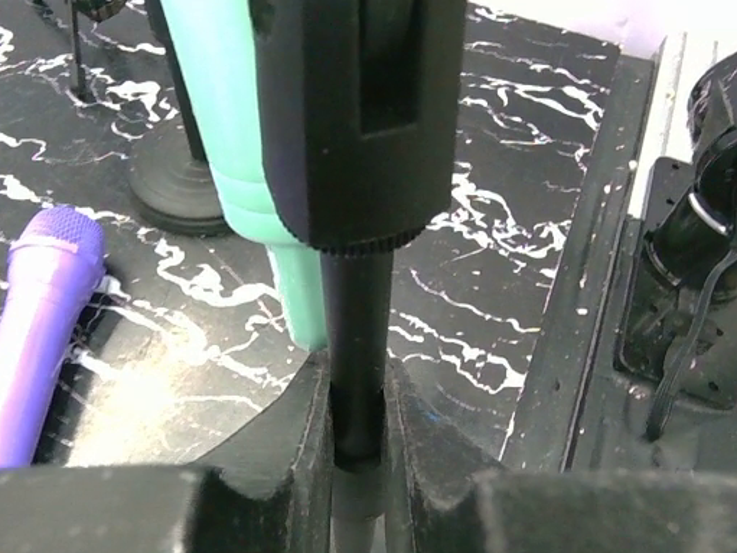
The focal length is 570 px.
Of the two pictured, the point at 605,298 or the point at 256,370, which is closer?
the point at 256,370

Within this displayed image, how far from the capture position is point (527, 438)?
30.9cm

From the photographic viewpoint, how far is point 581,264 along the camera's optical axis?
38.3cm

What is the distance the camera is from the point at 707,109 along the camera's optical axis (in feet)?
0.974

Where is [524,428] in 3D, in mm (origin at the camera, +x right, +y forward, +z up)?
(87, 312, -84)

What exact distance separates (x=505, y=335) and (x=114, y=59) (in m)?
0.389

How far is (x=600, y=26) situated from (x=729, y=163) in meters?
0.335

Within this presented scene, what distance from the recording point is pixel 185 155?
0.386m

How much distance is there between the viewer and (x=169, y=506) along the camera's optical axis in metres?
0.033

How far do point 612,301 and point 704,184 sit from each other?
0.324ft

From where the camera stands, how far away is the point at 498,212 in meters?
0.400

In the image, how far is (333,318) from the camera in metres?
0.101

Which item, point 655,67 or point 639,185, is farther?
point 655,67

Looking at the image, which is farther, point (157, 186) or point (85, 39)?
point (85, 39)

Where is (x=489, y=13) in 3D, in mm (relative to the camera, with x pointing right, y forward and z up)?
(117, 552, 253)

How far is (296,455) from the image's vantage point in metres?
0.081

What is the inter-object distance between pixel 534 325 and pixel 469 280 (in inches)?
1.93

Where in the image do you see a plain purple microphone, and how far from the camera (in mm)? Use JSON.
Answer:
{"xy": [23, 331], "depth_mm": 283}
